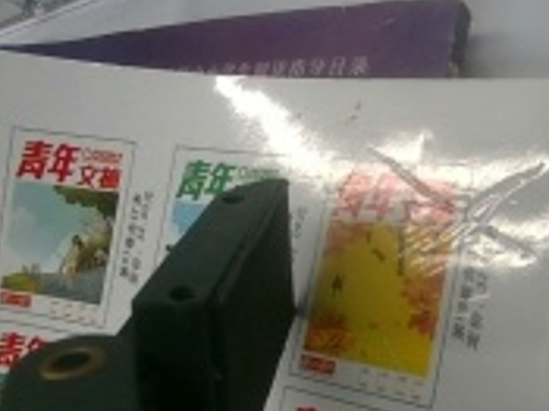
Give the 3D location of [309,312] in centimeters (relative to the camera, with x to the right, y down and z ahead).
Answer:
(0.5, 1.5, 9.5)

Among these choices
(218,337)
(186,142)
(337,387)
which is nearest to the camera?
(218,337)

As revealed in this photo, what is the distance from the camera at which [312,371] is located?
92 millimetres

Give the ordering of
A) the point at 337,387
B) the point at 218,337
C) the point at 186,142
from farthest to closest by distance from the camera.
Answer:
the point at 186,142, the point at 337,387, the point at 218,337

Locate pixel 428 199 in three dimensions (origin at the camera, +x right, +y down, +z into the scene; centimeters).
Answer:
(2.0, -0.1, 8.8)

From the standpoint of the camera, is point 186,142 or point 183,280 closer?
point 183,280

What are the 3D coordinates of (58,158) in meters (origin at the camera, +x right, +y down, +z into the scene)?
(-0.039, -0.009, 0.135)

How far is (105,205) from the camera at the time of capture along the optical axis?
12.7 centimetres

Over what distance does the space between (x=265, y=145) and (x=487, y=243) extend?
0.04 meters

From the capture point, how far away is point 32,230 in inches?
5.28

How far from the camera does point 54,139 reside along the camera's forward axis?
5.36 inches

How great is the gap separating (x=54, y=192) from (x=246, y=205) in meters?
0.06

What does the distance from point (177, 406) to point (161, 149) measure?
6.1 cm

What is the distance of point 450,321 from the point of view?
8.3 centimetres

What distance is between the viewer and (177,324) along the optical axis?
0.07 meters

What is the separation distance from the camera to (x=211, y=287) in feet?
0.23

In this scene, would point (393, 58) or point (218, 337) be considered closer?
point (218, 337)

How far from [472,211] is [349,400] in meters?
0.03

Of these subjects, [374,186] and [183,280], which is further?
[374,186]

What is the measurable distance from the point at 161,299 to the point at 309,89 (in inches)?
1.88

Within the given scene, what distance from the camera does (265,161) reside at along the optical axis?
106mm

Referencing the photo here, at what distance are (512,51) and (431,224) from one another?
0.190ft

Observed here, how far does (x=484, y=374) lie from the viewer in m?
0.08
